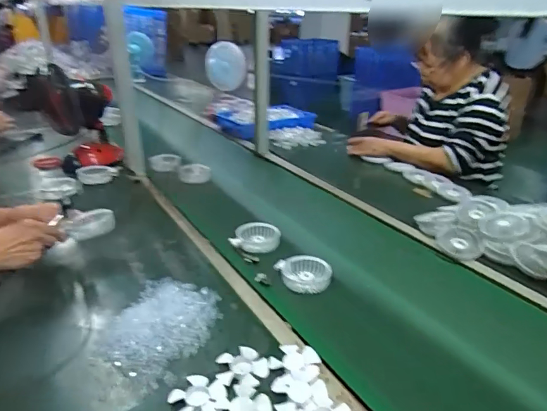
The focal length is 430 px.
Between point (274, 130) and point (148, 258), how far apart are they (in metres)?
1.085

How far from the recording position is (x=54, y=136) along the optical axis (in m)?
1.844

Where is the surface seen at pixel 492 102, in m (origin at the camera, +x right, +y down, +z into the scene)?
(0.714, -0.336, 1.393)

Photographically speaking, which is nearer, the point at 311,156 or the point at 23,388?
the point at 23,388

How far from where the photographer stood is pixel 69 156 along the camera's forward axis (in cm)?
144.8

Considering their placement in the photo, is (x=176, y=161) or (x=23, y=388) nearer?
(x=23, y=388)

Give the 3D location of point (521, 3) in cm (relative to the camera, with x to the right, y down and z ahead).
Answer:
(16.5, -13.4, 28.6)

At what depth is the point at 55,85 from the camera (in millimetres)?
1412

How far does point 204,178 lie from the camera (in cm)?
134.0

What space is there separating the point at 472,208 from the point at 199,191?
0.774 meters

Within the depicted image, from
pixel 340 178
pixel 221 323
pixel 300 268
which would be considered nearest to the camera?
pixel 221 323

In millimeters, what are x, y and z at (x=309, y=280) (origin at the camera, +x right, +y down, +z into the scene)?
(69, 143, 811)

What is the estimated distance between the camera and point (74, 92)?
140.3 centimetres

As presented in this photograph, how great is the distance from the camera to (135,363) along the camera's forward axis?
24.29 inches

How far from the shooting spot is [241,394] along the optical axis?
1.835 ft

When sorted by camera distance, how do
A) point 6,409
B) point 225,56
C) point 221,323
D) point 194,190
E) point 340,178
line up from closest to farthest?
point 6,409 < point 221,323 < point 194,190 < point 340,178 < point 225,56

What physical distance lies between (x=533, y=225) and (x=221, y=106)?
1688 mm

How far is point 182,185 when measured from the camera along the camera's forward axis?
1355 mm

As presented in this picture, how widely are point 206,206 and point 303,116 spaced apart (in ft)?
2.802

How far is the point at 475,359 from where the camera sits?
0.630 metres

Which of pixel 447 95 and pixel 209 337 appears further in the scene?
pixel 447 95

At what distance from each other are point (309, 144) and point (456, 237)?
0.900m

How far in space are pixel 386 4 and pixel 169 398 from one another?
0.522 m
